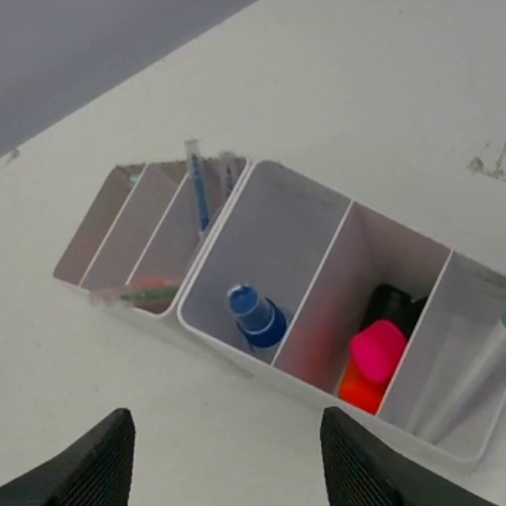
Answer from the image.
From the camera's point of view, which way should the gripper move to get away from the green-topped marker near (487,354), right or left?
left

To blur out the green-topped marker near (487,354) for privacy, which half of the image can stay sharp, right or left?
left

